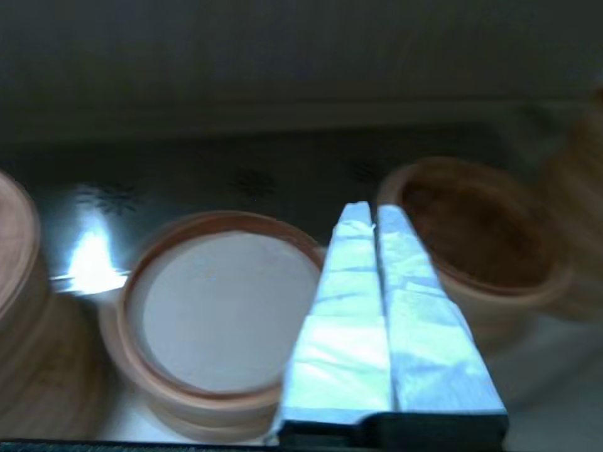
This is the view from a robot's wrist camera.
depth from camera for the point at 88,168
776 millimeters
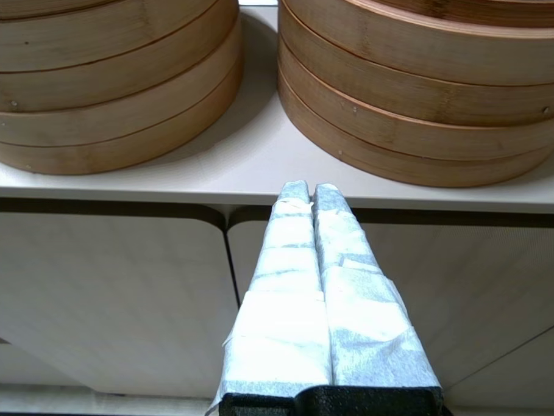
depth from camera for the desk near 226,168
340 millimeters
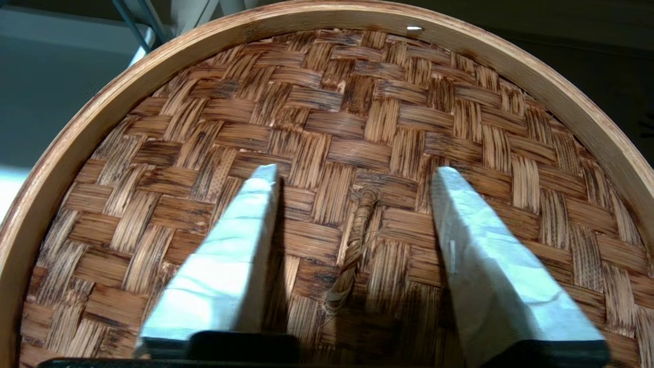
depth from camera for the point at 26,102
466 millimeters
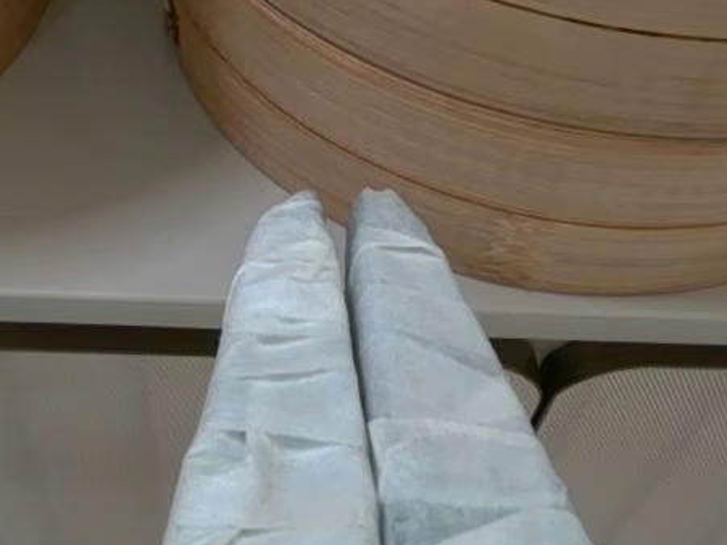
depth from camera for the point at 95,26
298 millimeters
